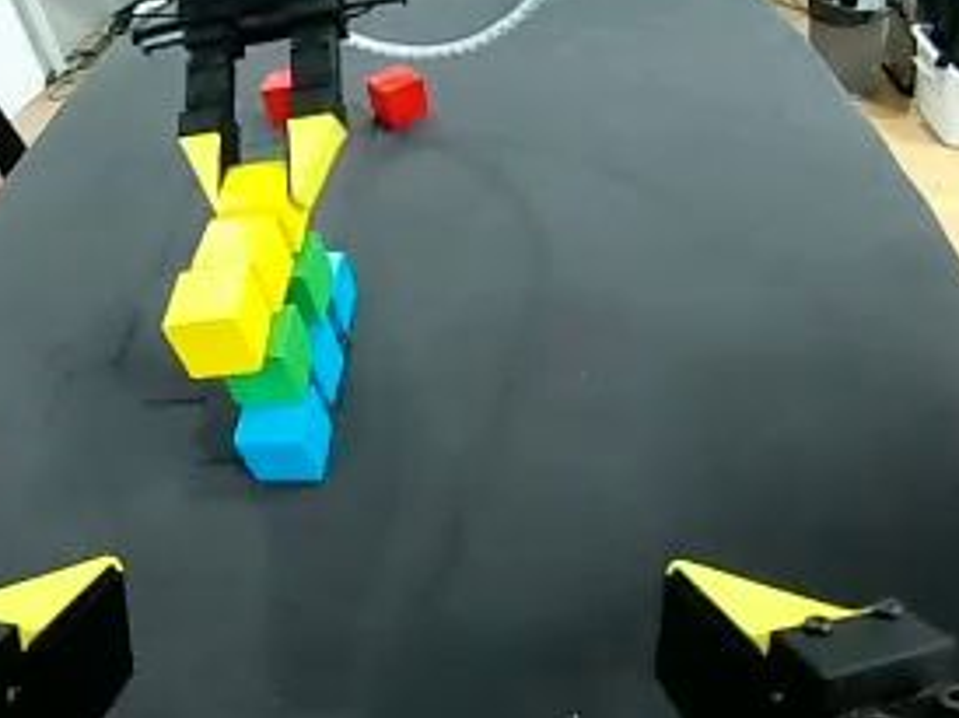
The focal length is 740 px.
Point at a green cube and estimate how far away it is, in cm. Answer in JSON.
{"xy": [281, 383], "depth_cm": 29.2}
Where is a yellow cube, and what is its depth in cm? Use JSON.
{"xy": [222, 320], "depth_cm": 26.2}
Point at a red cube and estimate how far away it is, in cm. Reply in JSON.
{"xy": [400, 92], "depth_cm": 48.6}
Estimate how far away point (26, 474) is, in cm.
34.4
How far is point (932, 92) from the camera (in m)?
1.457
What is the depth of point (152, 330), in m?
0.403
